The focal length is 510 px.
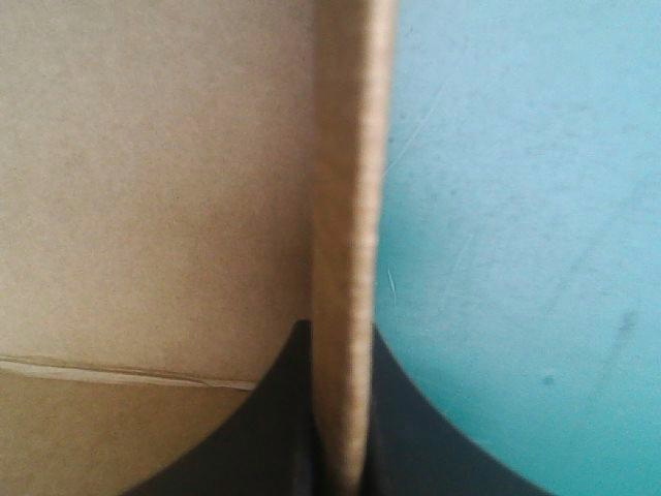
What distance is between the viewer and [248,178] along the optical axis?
184 millimetres

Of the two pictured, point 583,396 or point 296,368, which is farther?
point 583,396

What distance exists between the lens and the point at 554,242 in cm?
19.8

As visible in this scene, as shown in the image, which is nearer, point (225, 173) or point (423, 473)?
point (423, 473)

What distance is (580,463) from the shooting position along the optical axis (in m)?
0.215

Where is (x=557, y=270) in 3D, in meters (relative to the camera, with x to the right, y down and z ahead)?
(0.089, 0.018, 0.201)

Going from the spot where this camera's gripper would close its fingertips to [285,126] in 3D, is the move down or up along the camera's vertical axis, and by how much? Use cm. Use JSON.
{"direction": "up", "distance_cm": 6.6}

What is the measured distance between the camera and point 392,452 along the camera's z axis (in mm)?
70

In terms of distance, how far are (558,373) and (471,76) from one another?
124 millimetres

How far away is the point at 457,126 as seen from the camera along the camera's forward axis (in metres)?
0.190

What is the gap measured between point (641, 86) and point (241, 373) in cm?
18.3

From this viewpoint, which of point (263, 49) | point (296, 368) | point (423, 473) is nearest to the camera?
point (423, 473)

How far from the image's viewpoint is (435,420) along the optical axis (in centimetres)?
7.9

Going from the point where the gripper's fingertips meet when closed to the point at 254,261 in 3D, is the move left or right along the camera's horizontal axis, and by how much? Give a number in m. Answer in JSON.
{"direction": "left", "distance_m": 0.029}

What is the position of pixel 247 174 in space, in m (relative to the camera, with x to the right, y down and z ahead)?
(-0.030, -0.018, 0.183)

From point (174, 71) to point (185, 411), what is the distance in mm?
123

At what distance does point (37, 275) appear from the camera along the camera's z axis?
0.625 feet

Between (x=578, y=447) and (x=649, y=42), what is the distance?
161 mm

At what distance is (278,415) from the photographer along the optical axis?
0.079 metres

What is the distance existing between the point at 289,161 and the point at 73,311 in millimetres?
101

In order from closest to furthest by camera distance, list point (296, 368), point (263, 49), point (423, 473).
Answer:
point (423, 473)
point (296, 368)
point (263, 49)

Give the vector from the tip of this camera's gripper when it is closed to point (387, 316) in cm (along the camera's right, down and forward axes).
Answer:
(2.2, 0.5, 8.4)

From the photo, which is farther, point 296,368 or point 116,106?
point 116,106

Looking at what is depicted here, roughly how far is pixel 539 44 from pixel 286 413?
0.161m

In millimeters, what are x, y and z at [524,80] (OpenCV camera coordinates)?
(70, -52, 186)

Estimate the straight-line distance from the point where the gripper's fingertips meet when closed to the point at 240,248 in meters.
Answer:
0.078

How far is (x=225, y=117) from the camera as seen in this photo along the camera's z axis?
0.179m
